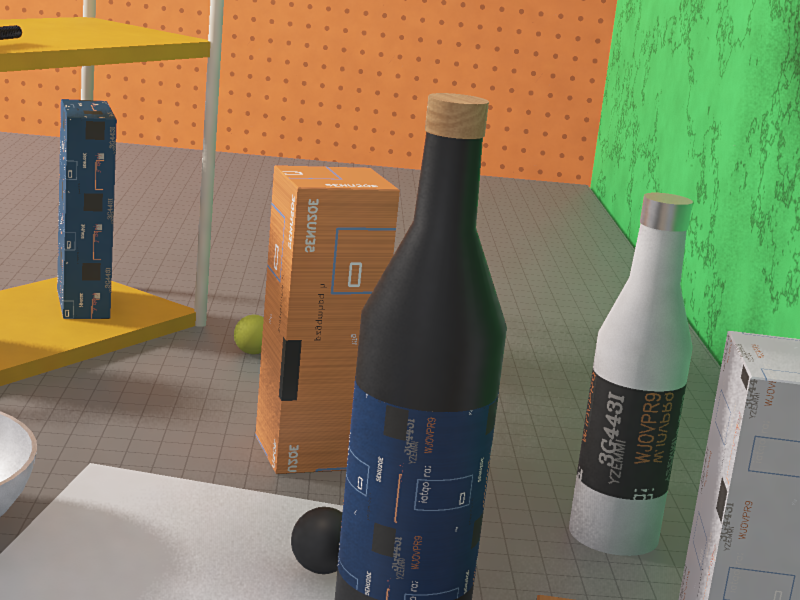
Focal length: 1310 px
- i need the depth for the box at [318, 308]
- Maybe 884 mm.
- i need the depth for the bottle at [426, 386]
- Maybe 650 mm.
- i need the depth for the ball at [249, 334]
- Maybe 1116 mm.
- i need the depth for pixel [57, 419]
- Maybe 966 mm.
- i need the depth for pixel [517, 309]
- Maybe 1333 mm.
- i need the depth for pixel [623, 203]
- Maybe 1732 mm.
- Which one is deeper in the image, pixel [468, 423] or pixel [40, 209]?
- Looks like pixel [40, 209].
